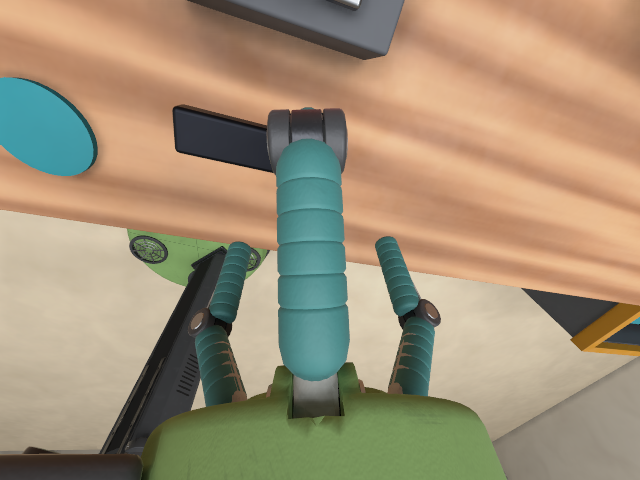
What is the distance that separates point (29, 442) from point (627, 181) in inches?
170.93

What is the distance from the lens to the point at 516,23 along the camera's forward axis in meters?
0.166

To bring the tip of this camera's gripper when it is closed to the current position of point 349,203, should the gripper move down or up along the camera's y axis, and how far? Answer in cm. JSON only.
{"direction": "up", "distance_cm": 2.2}

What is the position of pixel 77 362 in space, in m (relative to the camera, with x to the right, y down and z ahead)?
(-1.729, 0.873, 1.717)

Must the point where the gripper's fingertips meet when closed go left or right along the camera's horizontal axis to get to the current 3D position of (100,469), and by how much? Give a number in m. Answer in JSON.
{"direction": "left", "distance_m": 0.028}

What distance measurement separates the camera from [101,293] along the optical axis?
4.513ft

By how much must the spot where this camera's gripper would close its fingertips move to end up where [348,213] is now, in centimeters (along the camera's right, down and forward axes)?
(3.3, -1.3, 10.8)

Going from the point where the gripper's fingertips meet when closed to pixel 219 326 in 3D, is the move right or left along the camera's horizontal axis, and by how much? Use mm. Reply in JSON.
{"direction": "left", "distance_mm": 44}

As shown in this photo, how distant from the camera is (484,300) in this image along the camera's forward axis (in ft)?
5.558

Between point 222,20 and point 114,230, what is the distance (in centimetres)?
137.2

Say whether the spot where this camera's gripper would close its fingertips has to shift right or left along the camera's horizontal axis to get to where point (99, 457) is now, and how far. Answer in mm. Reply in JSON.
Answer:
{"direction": "left", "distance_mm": 30}

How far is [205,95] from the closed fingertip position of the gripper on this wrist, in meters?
0.129

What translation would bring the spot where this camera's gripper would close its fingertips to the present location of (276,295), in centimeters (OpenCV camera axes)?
(-26.6, 35.9, 136.7)

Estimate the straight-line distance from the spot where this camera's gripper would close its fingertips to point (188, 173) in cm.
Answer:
13.8

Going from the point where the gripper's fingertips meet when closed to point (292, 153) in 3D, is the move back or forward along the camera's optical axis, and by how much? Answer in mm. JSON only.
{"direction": "back", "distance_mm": 86}

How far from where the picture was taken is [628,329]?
1.055 metres

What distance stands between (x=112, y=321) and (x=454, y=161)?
200.9 cm

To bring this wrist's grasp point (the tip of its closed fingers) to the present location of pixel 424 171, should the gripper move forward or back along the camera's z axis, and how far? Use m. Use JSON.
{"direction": "forward", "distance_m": 0.090}

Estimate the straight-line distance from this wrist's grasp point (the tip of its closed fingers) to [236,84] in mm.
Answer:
120

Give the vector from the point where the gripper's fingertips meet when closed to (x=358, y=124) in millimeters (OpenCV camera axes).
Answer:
(35, -80, 63)
